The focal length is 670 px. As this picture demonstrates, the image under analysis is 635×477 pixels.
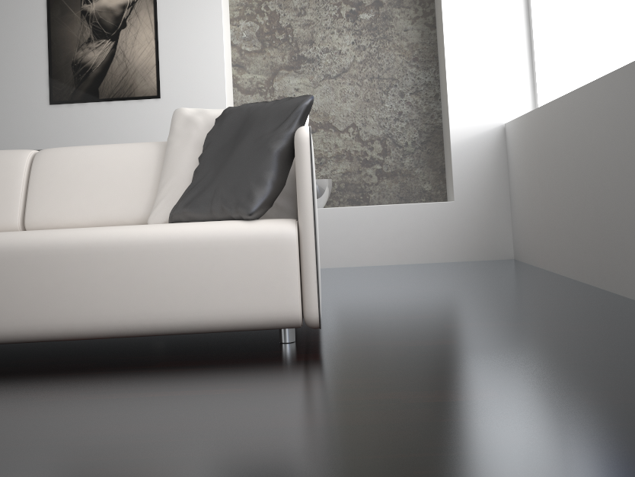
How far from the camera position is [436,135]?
15.0 feet

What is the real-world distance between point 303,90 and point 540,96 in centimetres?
158

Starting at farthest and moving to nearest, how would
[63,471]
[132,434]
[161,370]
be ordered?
[161,370], [132,434], [63,471]

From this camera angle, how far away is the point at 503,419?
130 centimetres

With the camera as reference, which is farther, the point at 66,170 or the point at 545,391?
the point at 66,170

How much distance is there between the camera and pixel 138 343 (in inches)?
87.6

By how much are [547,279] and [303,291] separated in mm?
1699

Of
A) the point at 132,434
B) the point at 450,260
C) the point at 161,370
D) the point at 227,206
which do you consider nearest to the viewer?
the point at 132,434

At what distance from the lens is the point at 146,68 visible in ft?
14.3

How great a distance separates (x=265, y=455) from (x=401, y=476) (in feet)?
0.81

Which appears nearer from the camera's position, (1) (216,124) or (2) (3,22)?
(1) (216,124)

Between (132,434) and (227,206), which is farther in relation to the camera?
(227,206)

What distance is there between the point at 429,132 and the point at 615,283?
2.12 meters

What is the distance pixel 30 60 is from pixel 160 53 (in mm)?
876

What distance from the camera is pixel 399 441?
1.22 meters

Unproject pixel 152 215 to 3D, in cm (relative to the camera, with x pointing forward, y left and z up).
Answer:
(246, 60, 9)

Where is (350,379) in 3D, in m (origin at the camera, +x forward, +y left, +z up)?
(1.64, -0.08, -0.33)

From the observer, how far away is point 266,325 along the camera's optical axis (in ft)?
6.61

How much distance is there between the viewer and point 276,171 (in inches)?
81.7

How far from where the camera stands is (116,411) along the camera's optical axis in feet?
4.89

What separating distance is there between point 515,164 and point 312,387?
9.48 ft

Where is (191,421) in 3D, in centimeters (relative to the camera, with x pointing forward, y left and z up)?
(139, 25, -36)

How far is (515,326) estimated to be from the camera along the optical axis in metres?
2.17
